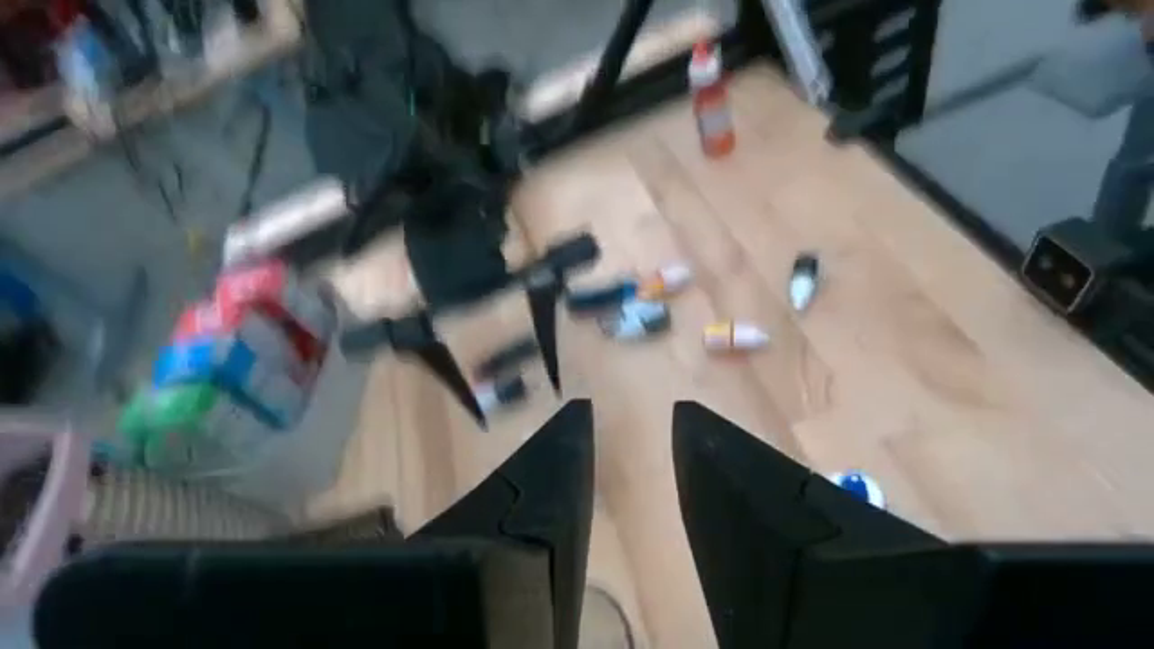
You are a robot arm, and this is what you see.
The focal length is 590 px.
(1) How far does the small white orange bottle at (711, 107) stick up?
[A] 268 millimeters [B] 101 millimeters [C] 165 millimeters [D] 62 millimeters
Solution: [B] 101 millimeters
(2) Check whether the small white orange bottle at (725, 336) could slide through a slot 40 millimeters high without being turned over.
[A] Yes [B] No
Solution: [A] Yes
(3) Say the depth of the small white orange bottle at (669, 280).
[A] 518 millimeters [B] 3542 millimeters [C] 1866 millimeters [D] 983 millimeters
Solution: [A] 518 millimeters
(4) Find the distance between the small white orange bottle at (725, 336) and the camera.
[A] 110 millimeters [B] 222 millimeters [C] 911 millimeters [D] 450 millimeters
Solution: [D] 450 millimeters
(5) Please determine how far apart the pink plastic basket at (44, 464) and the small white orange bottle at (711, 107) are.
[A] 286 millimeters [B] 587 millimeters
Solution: [B] 587 millimeters
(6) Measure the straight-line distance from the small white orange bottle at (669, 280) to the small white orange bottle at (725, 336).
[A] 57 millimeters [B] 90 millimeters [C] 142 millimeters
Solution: [B] 90 millimeters
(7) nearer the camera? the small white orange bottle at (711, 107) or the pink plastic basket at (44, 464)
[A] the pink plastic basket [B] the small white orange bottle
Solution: [A] the pink plastic basket
